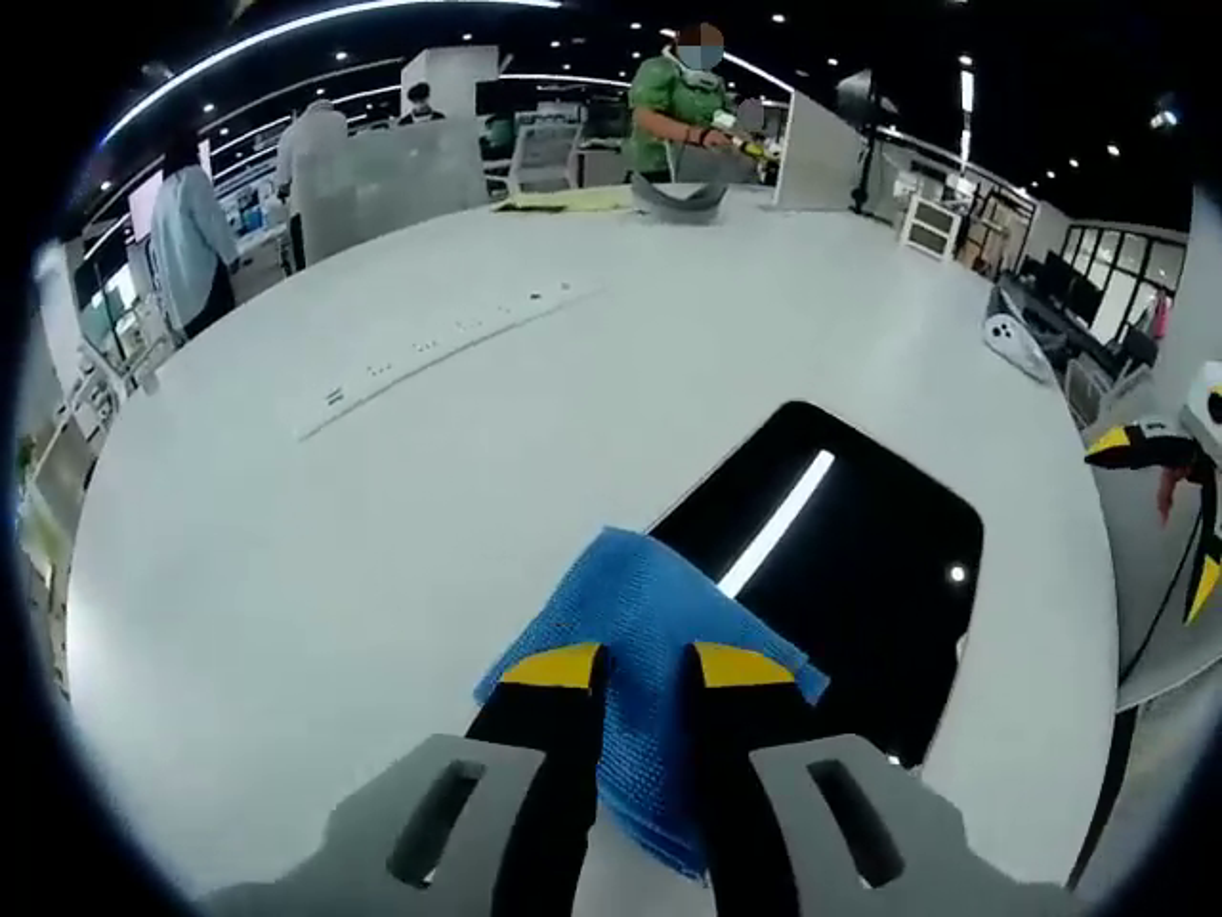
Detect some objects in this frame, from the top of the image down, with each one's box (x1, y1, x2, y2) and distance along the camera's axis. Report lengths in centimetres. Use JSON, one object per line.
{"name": "office chair", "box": [506, 122, 580, 193], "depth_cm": 196.4}
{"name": "gray curved stand", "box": [630, 174, 727, 225], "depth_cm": 58.1}
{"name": "yellow cloth", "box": [495, 185, 632, 212], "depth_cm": 74.2}
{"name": "white power strip", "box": [296, 281, 590, 441], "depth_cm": 25.6}
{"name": "black tablet", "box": [651, 403, 983, 766], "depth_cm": 16.9}

